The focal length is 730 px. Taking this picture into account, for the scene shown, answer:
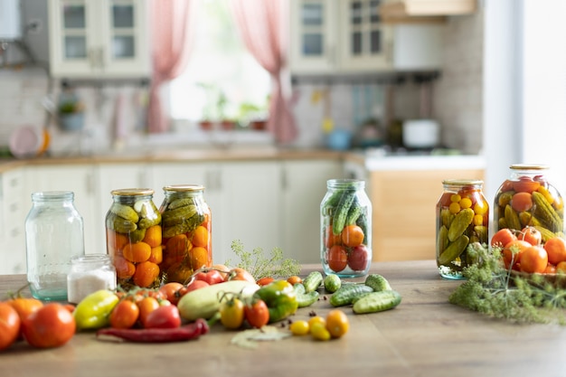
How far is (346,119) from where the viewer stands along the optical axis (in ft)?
19.6

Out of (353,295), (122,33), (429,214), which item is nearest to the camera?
(353,295)

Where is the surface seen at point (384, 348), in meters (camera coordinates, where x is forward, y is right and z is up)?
(1.36, 0.19, -0.30)

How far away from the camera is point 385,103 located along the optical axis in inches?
235

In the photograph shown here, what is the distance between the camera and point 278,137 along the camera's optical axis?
19.2ft

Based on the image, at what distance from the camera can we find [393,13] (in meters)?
4.75

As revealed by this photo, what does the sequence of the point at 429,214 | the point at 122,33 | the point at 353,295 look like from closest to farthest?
the point at 353,295, the point at 429,214, the point at 122,33

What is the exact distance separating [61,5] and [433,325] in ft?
15.1

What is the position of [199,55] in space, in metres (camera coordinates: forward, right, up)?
(6.05, -0.69, 1.10)

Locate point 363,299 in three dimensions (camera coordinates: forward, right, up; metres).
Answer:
(1.60, 0.18, -0.24)

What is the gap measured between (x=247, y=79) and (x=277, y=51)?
43 cm

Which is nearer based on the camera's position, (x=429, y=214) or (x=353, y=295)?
(x=353, y=295)

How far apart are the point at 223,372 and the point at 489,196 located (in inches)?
137

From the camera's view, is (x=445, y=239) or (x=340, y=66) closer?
(x=445, y=239)

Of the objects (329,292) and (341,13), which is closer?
(329,292)

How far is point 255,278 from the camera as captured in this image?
1.85m

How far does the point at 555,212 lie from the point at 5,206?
3662 millimetres

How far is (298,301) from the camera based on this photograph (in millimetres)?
1621

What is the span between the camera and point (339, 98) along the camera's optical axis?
19.5 feet

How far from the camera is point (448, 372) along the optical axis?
1.24 meters

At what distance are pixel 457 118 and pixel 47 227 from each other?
3808 millimetres

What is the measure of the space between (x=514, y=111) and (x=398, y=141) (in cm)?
135

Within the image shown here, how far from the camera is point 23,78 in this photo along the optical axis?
5719 mm
